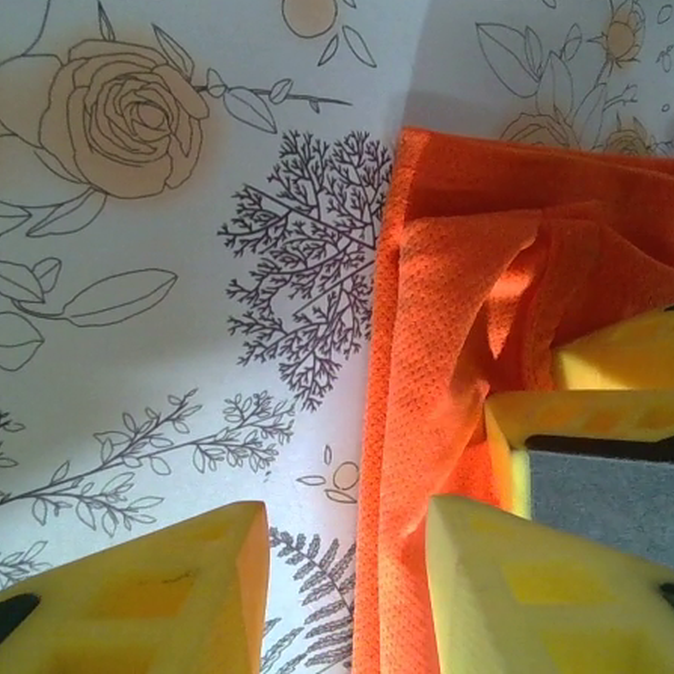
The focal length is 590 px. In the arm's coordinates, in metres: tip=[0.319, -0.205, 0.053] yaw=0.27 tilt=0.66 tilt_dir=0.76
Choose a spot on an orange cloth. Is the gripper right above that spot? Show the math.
Orange cloth: at (517, 251)
Going straight down, the gripper lands at: (248, 454)
Gap right in the picture ≈ 0.056 m
Gap up in the picture ≈ 0.042 m
Picture right, in the arm's axes = (cos(yaw), sin(yaw)) = (cos(0.27), sin(0.27)) = (0.964, 0.267)
Picture up, in the arm's axes = (-sin(yaw), cos(yaw)) = (-0.267, 0.964)
Move = gap right × picture right + gap up × picture up = 0.056 × (0.964, 0.267) + 0.042 × (-0.267, 0.964) = (0.043, 0.055) m
Target = tip + move = (0.319, -0.205) + (0.043, 0.055) = (0.362, -0.150) m
Length of the move = √(0.043² + 0.055²) = 0.070 m
Lined up (within 0.02 m)? 0.070 ≥ 0.02, so no
